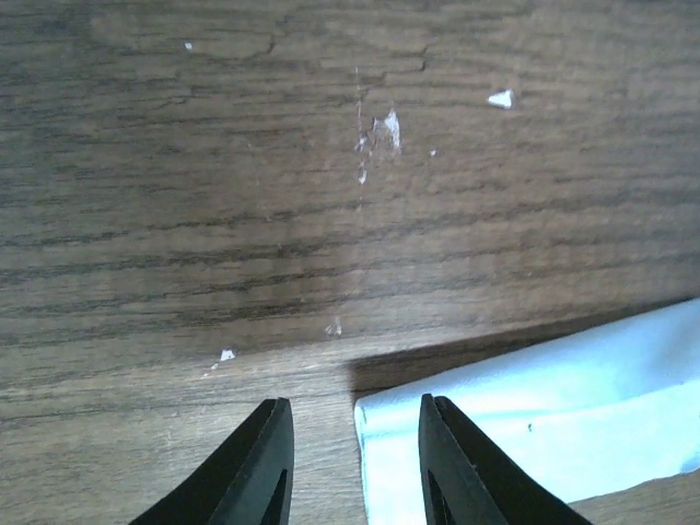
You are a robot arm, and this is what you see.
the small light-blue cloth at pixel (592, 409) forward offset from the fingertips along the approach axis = 1.9 inches.
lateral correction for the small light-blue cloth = Right.
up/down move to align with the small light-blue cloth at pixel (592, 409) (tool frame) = Down 1.7 inches.
